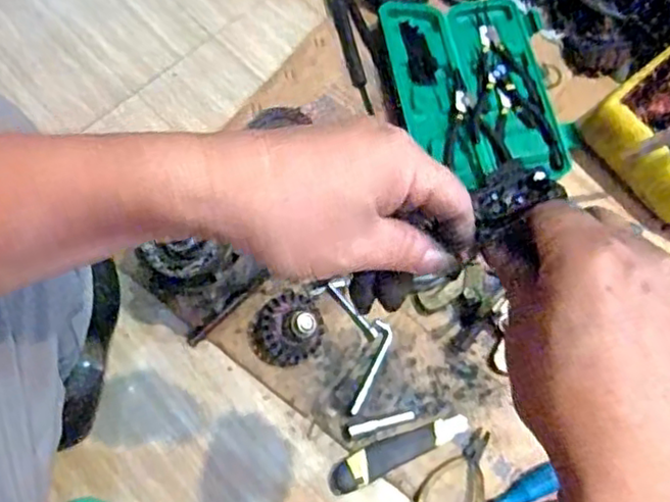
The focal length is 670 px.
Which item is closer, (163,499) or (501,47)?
(163,499)

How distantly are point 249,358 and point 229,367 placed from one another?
0.03 m

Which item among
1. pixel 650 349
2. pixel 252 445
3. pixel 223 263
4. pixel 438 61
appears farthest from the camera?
pixel 438 61

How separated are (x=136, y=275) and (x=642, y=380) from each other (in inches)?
27.92

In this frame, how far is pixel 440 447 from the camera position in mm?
772

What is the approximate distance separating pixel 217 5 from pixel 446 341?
0.59 metres

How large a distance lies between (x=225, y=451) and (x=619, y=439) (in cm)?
60.8

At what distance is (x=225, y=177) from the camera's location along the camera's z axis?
0.26m

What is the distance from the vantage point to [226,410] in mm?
791

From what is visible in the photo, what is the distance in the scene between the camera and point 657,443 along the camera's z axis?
236 mm

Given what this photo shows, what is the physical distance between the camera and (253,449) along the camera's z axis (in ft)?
2.55

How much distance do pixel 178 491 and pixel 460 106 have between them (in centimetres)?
59.7

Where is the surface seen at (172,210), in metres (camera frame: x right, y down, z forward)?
(-0.064, -0.016, 0.264)

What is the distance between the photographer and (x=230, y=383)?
80.2 centimetres

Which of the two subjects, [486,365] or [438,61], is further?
[438,61]

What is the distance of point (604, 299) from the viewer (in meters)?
0.25

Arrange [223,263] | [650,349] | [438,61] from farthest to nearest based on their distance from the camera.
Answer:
[438,61] > [223,263] > [650,349]

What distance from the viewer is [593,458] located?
0.781 feet

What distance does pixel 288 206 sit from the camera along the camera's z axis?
0.27 meters

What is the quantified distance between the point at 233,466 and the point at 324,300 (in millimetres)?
226

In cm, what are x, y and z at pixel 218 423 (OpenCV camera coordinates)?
(-13.8, 20.4, 78.6)

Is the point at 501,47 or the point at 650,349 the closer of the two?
the point at 650,349

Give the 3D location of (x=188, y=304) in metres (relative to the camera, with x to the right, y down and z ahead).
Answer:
(-0.182, 0.067, 0.832)
